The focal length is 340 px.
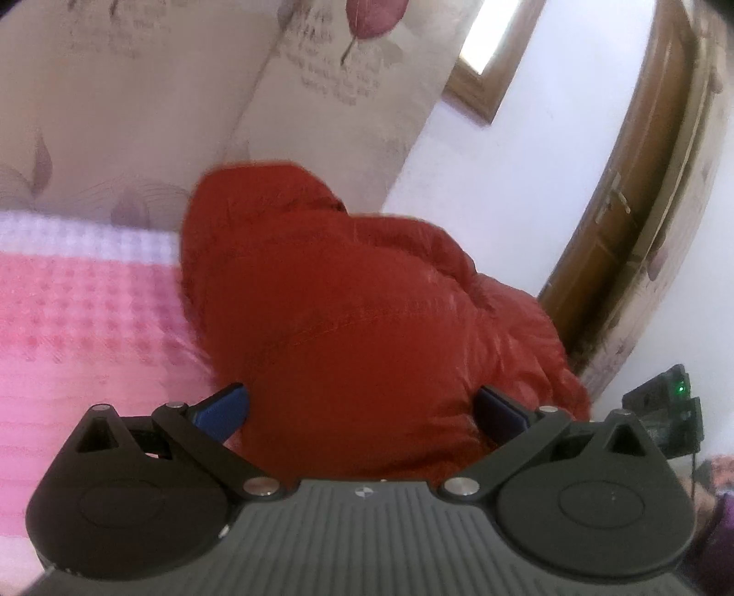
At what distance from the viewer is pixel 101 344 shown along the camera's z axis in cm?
20.0

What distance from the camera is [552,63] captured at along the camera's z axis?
18.38 inches

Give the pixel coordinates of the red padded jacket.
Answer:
[367, 321]

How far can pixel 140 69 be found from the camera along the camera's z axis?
0.231 metres

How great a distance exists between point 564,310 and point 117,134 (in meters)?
1.239

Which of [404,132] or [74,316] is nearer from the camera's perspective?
[74,316]

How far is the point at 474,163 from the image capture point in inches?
21.46

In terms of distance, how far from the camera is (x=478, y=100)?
461mm

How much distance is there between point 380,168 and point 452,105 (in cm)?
16.3

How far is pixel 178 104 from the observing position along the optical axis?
287 millimetres

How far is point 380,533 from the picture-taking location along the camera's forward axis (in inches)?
1.90

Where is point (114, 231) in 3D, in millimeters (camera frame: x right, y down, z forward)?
(-305, -93, 326)

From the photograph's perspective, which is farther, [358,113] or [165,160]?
[358,113]

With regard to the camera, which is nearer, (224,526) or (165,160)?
(224,526)

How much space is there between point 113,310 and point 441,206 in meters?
0.514

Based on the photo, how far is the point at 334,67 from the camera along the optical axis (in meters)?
0.324

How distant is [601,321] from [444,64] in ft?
3.699

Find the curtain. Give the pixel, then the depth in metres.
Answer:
[137,91], 0.248 metres

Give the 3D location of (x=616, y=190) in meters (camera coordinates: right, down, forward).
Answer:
(0.755, -0.354, 0.789)

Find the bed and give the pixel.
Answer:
(68, 343)
